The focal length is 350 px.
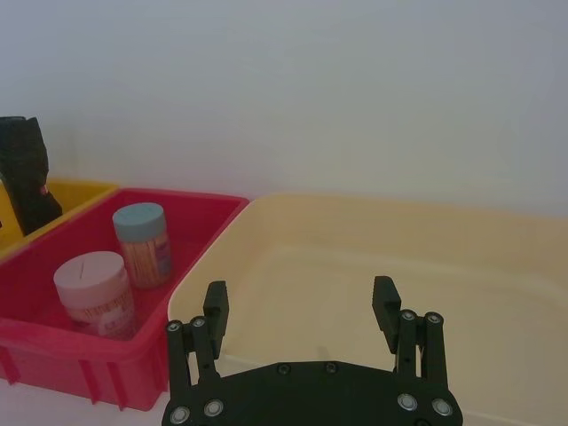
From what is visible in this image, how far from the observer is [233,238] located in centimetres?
34.5

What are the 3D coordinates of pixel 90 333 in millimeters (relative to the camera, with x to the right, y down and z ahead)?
(-150, 92, 265)

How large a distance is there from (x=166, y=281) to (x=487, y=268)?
341mm

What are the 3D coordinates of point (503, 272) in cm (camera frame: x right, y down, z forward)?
(22.5, 6.2, 35.7)

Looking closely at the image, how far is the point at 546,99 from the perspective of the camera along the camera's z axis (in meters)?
0.306

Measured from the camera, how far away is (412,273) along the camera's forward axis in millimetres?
389

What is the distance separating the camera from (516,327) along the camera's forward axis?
306mm

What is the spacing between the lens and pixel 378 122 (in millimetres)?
362

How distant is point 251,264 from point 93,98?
283 mm

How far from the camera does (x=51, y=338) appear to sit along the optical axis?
0.224 meters

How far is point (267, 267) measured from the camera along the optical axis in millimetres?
400

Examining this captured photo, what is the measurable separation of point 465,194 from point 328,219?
14.8cm

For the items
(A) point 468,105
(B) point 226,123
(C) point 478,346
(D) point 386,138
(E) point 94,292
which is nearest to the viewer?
(E) point 94,292

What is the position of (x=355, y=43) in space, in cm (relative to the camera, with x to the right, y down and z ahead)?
(6.8, -16.4, 33.5)

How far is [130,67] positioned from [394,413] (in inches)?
17.09

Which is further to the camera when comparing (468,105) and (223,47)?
(223,47)

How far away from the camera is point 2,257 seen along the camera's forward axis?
0.964 ft

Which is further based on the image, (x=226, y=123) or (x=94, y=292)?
(x=226, y=123)

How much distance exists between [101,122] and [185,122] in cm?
11.5

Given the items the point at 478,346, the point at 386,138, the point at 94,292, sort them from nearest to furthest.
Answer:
the point at 94,292 → the point at 478,346 → the point at 386,138

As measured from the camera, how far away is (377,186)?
0.390 meters

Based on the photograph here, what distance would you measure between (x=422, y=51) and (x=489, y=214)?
0.575ft

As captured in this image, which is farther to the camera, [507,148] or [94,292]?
[507,148]
